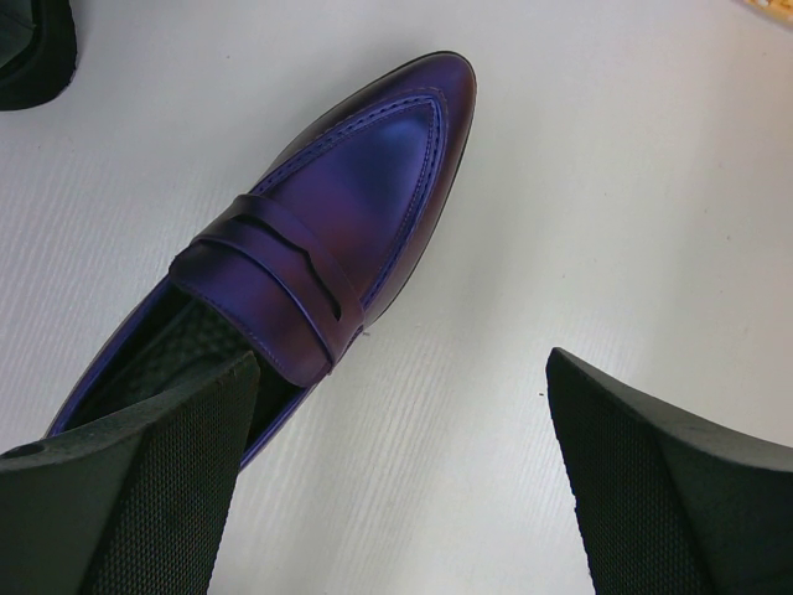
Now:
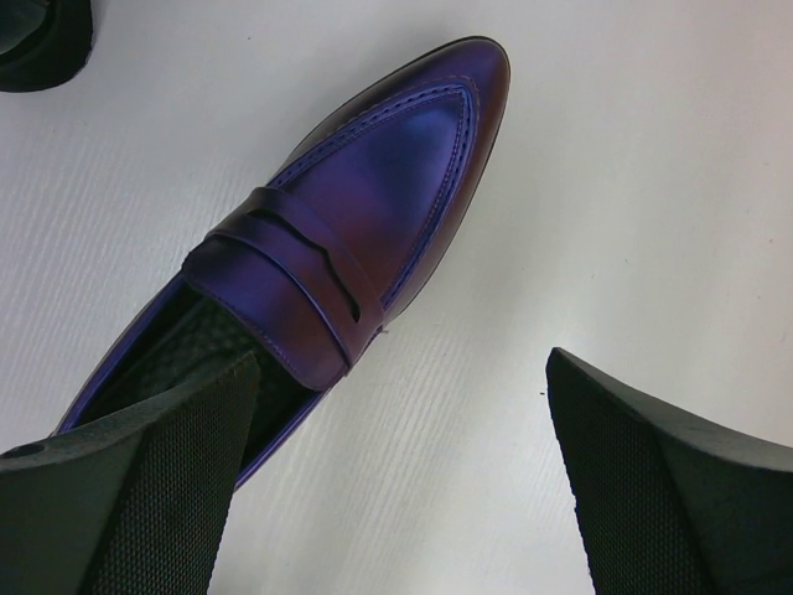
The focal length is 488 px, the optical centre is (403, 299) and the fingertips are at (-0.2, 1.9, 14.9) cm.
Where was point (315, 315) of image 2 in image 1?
[299, 314]
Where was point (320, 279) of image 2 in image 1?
[302, 280]
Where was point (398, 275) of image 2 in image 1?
[377, 276]
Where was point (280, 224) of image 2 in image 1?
[263, 228]
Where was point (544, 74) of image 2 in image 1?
[509, 86]
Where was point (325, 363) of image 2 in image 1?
[309, 360]
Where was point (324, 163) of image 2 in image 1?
[303, 170]
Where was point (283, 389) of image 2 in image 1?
[269, 388]
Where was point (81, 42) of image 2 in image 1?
[65, 62]
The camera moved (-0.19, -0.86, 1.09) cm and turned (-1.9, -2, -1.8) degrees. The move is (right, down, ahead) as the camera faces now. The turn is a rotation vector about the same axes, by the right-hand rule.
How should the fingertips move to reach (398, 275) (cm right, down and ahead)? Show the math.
Match in image 1: (377, 276)
Lens distortion: small
Corrected for the turn = (377, 276) rotated by (1.9, 2, 1.8) degrees = (395, 259)
Shift in y = 259 - 275 = -16 px
Pixels from centre = 259 - 299 = -40 px
Depth = (focal length * move down - pixels from centre * move ahead) / shift = (488 * (-0.86) - (-40) * 1.09) / (-16) = (-419.68 - (-43.6)) / (-16) = -376.08 / (-16) = 23.5 cm
Right of the camera = (x - centre x) * depth / focal length = (398 - 403) * 23.5 / 488 = -0.2 cm
Down from the camera = (y - centre y) * depth / focal length = (275 - 299) * 23.5 / 488 = -1.2 cm
Offset = (right, down, depth) - fingertips = (-0.2, -1.2, 23.5) - (-0.2, 1.9, 14.9) = (0.0, -3.1, 8.6) cm
Between the fingers? no
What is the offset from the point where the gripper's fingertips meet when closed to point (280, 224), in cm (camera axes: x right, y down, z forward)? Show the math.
Match in image 1: (263, 228)
Lens distortion: small
Corrected for the turn = (263, 228) rotated by (1.9, 2, 1.8) degrees = (283, 208)
Shift in y = 208 - 224 = -16 px
Pixels from centre = 208 - 299 = -91 px
Depth = (focal length * move down - pixels from centre * move ahead) / shift = (488 * (-0.86) - (-91) * 1.09) / (-16) = (-419.68 - (-99.19)) / (-16) = -320.49 / (-16) = 20.0 cm
Right of the camera = (x - centre x) * depth / focal length = (280 - 403) * 20.0 / 488 = -5.0 cm
Down from the camera = (y - centre y) * depth / focal length = (224 - 299) * 20.0 / 488 = -3.1 cm
Offset = (right, down, depth) - fingertips = (-5.0, -3.1, 20.0) - (-0.2, 1.9, 14.9) = (-4.8, -5.0, 5.1) cm
Between the fingers? no
